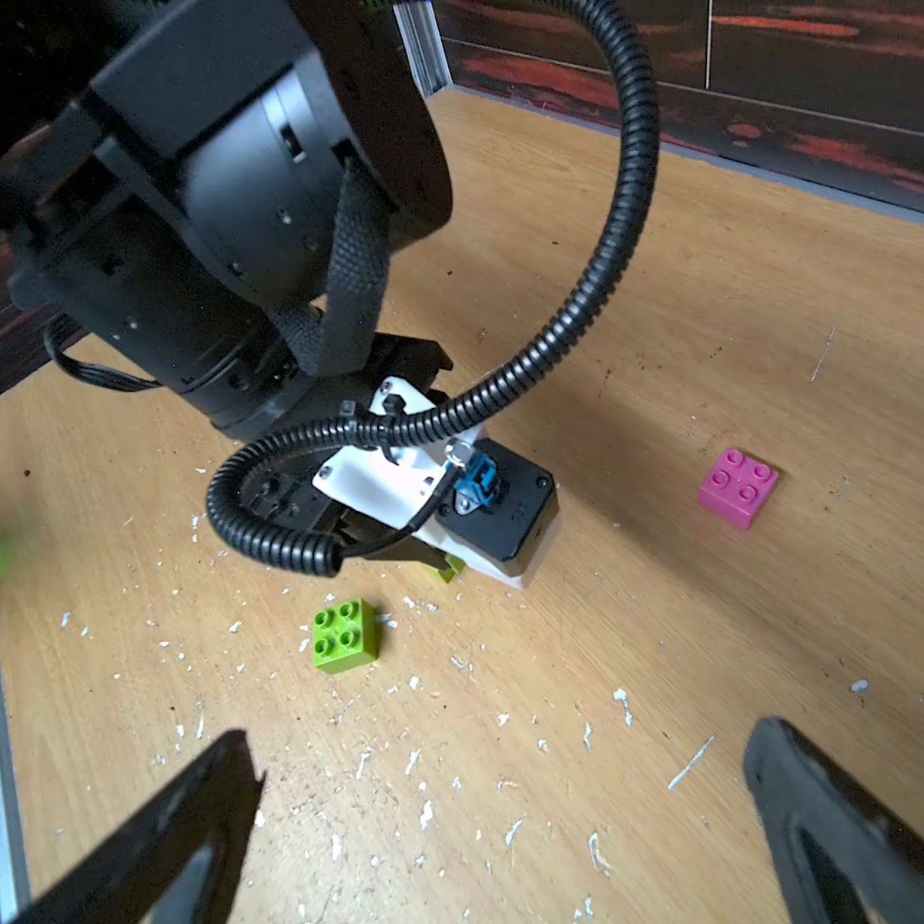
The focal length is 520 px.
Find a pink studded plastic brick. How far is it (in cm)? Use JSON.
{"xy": [738, 486], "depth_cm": 29.4}
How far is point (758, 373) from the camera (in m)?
0.354
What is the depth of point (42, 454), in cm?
50.6
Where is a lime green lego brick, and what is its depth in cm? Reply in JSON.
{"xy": [347, 640], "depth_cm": 30.4}
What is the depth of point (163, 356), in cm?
16.9
